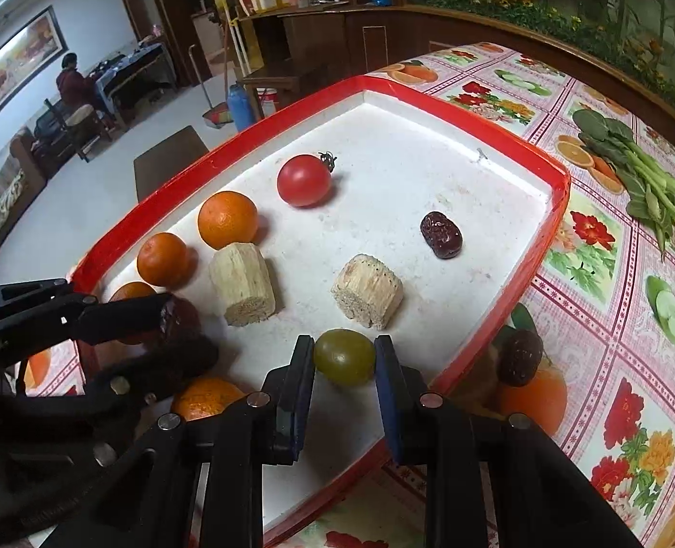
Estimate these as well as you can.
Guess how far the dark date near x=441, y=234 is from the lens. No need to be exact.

~14 cm.

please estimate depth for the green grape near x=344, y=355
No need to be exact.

~11 cm.

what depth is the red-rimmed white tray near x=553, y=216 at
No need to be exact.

~13 cm.

